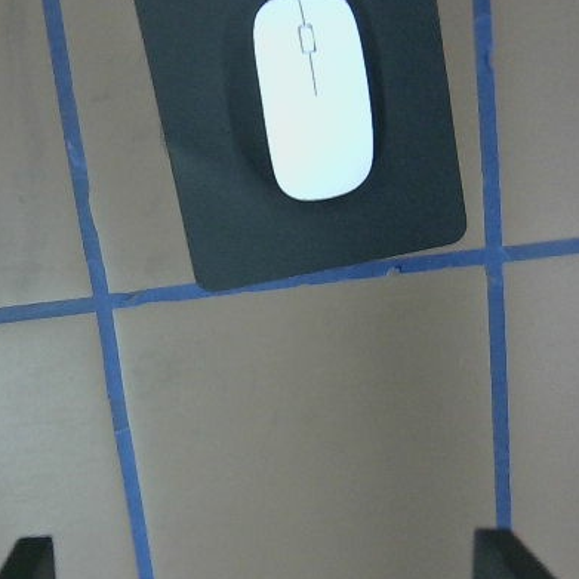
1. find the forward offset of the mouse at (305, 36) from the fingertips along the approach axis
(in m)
Approximately 0.223 metres.
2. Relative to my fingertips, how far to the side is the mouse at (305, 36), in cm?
Close to 3.7 centimetres to the right.
